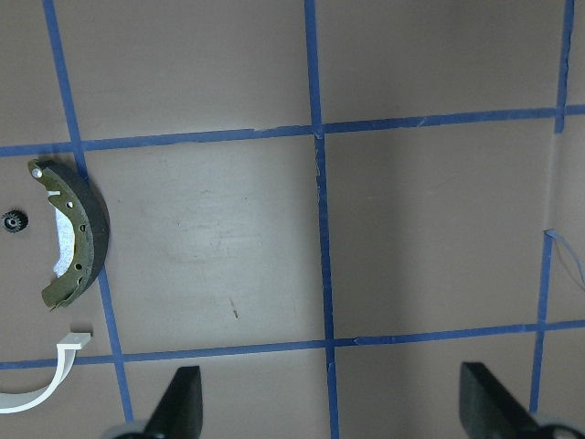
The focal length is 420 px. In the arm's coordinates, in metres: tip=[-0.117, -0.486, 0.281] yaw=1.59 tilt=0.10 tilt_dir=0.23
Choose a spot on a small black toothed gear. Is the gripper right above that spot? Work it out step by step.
Small black toothed gear: at (15, 219)
Going straight down, the gripper lands at: (302, 217)
Error right in the image ≈ -0.292 m
Error up in the image ≈ 0.008 m
Image right, in the arm's axes = (cos(yaw), sin(yaw)) = (cos(1.59), sin(1.59)) = (-0.019, 1.000)
Image up, in the arm's axes = (-sin(yaw), cos(yaw)) = (-1.000, -0.019)
Move = error right × image right + error up × image up = -0.292 × (-0.019, 1.000) + 0.008 × (-1.000, -0.019) = (-0.002, -0.292) m
New position = tip + move = (-0.117, -0.486) + (-0.002, -0.292) = (-0.119, -0.778) m
Length of the move = √((-0.002)² + (-0.292)²) = 0.292 m
Lined up (within 0.02 m)? 0.292 ≥ 0.02, so no
